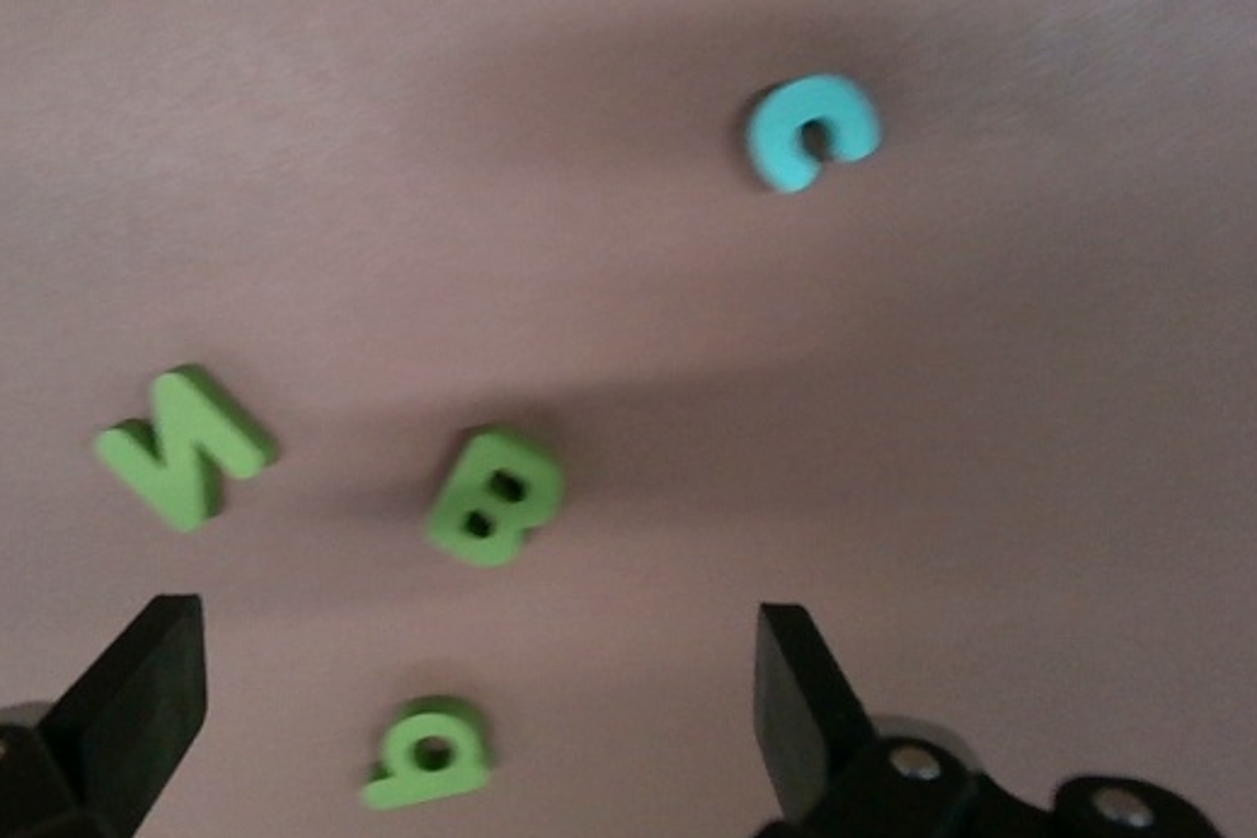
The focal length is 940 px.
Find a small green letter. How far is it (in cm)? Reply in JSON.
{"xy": [432, 744], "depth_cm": 24.0}
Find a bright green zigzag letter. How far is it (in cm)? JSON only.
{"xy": [170, 458], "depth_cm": 22.1}
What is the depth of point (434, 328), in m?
0.220
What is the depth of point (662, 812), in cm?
24.4
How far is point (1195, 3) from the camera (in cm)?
20.1
